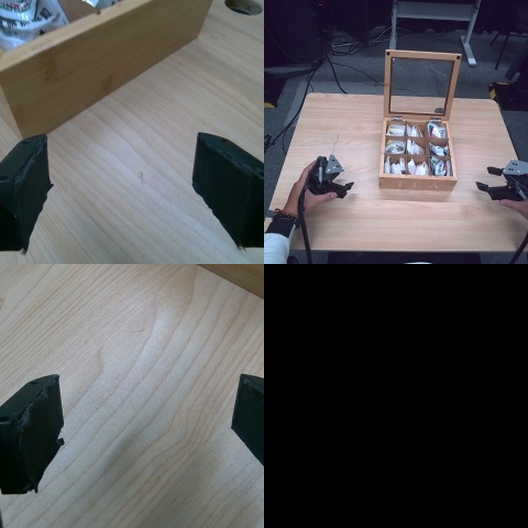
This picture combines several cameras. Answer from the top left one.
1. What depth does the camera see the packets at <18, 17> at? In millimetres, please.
160 mm, roughly.
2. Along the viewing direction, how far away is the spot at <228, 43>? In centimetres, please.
28.7 cm, roughly.
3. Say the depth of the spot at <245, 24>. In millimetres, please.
It's roughly 317 mm from the lens.
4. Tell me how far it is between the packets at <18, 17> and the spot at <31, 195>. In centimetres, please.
I'd say 14.3 cm.
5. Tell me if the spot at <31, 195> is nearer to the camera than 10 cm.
yes
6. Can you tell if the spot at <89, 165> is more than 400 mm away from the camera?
no
